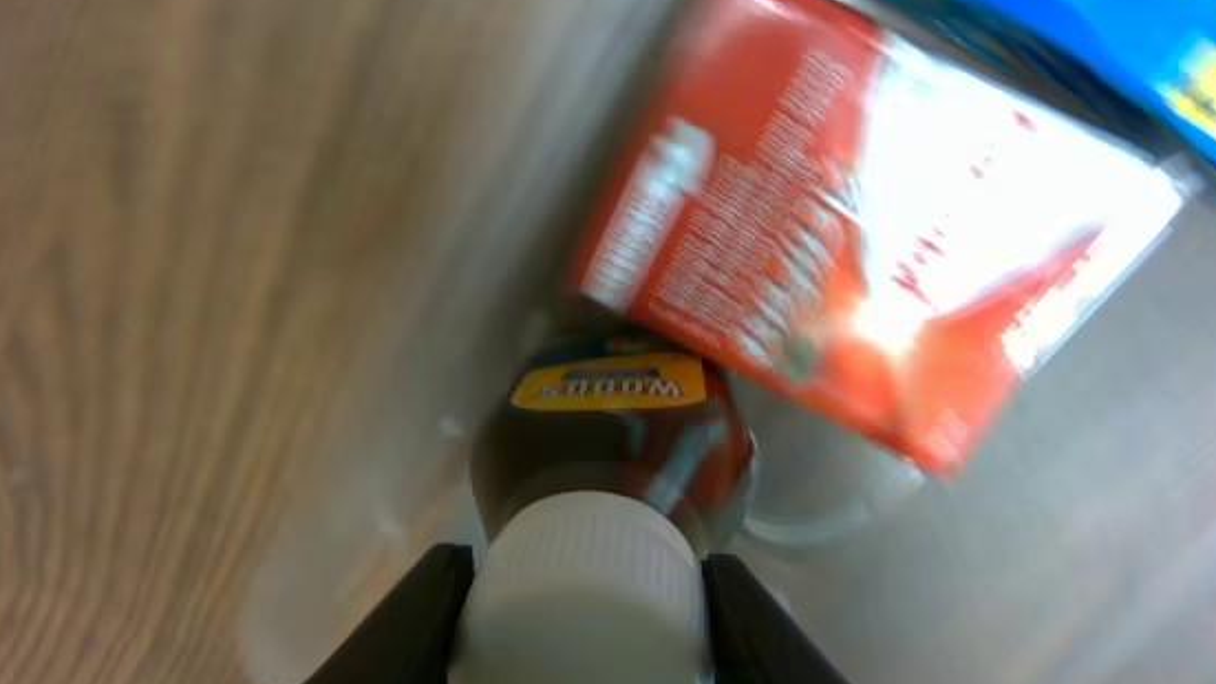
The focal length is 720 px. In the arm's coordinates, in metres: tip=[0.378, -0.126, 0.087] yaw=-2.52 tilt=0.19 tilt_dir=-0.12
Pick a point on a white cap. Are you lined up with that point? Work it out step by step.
White cap: pixel (583, 592)
Spot straight below the gripper: (574, 584)
Error right in the image ≈ 0.004 m
Error up in the image ≈ 0.012 m
Image right, in the arm's axes = (cos(yaw), sin(yaw)) = (cos(-2.52), sin(-2.52)) = (-0.813, -0.582)
Image up, in the arm's axes = (-sin(yaw), cos(yaw)) = (0.582, -0.813)
Move = error right · image right + error up · image up = 0.004 · (-0.813, -0.582) + 0.012 · (0.582, -0.813) = (0.004, -0.012) m
New position = tip + move = (0.378, -0.126) + (0.004, -0.012) = (0.382, -0.138) m
Length of the move = √(0.004² + (-0.012)²) = 0.013 m
Lined up (within 0.02 m)? 0.013 < 0.02, so yes
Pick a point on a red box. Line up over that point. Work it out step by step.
Red box: pixel (868, 241)
Spot straight below the gripper: (574, 584)
Error right in the image ≈ 0.046 m
Error up in the image ≈ 0.036 m
Image right, in the arm's axes = (cos(yaw), sin(yaw)) = (cos(-2.52), sin(-2.52)) = (-0.813, -0.582)
Image up, in the arm's axes = (-sin(yaw), cos(yaw)) = (0.582, -0.813)
Move = error right · image right + error up · image up = 0.046 · (-0.813, -0.582) + 0.036 · (0.582, -0.813) = (-0.016, -0.056) m
New position = tip + move = (0.378, -0.126) + (-0.016, -0.056) = (0.362, -0.182) m
Length of the move = √((-0.016)² + (-0.056)²) = 0.058 m
Lined up before the move (within 0.02 m)? 0.058 ≥ 0.02, so no
